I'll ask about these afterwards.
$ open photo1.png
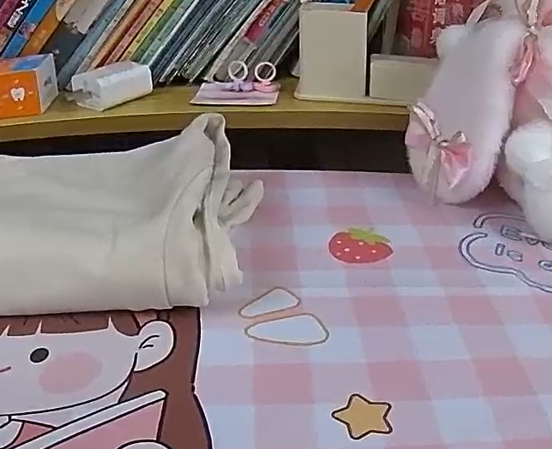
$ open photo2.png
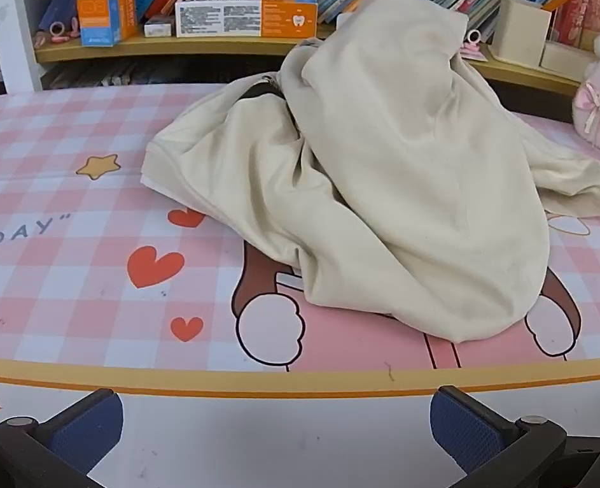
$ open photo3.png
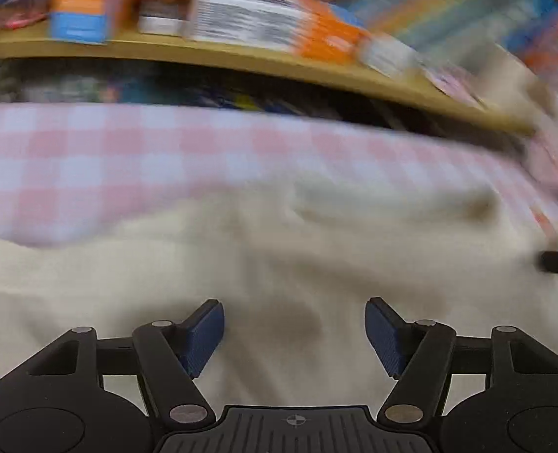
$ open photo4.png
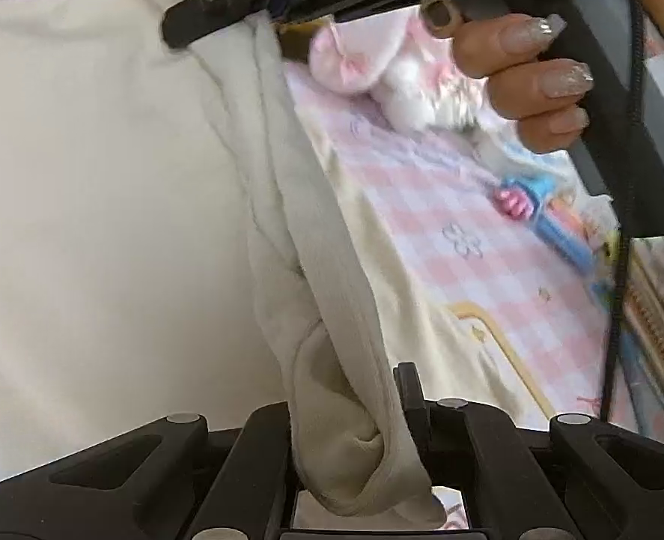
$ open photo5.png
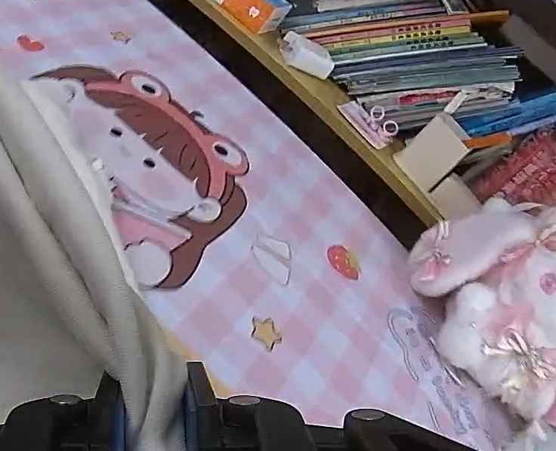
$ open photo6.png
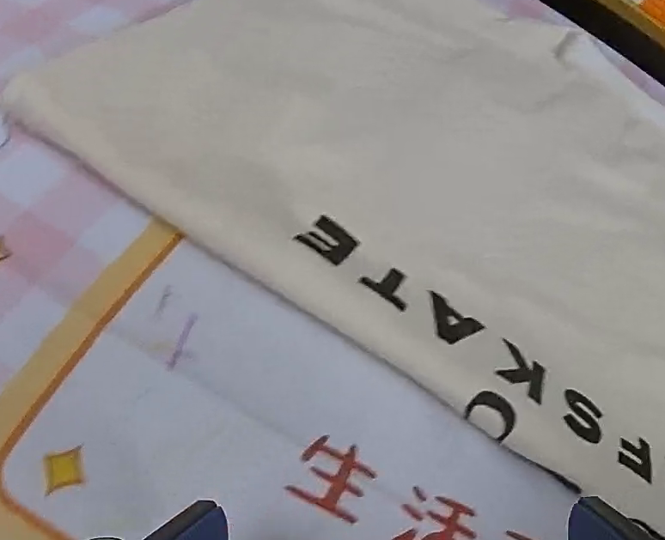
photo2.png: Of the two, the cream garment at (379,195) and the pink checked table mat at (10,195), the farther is the pink checked table mat.
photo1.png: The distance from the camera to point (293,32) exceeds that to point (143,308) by 0.21 metres.
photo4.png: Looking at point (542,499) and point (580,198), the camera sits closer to point (542,499).
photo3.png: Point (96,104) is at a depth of 0.24 metres.
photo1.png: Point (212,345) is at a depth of 0.30 metres.
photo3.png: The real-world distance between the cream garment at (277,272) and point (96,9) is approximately 0.21 metres.
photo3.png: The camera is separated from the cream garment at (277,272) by 0.18 metres.
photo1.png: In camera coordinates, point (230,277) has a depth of 0.30 metres.
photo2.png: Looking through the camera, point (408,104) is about 0.27 metres away.
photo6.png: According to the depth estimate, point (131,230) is 0.23 metres from the camera.
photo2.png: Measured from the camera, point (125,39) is 0.46 metres away.
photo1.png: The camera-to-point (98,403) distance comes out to 0.26 metres.
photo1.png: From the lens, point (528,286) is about 0.35 metres away.
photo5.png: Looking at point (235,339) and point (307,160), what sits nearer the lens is point (235,339).
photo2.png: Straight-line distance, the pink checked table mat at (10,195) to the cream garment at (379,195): 0.27 metres.
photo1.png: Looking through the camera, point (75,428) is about 0.25 metres away.
